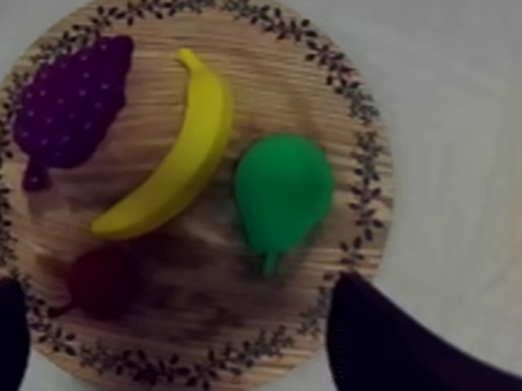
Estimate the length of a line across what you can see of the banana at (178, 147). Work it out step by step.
Actual size: about 12.4 cm
Opposite edges: (134, 236), (216, 73)
Size in the image = sqrt((216 - 134)^2 + (236 - 73)^2) = 182 px
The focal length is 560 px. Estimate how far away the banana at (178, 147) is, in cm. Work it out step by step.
Distance from the camera = focal length * actual size / size in the image = 560 * 12.4 / 182 = 38.2 cm
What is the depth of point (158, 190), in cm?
36.2
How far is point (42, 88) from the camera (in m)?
0.364
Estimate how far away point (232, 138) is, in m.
0.396
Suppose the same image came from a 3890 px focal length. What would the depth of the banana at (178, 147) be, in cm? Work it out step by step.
Distance from the camera = focal length * actual size / size in the image = 3890 * 12.4 / 182 = 265.0 cm
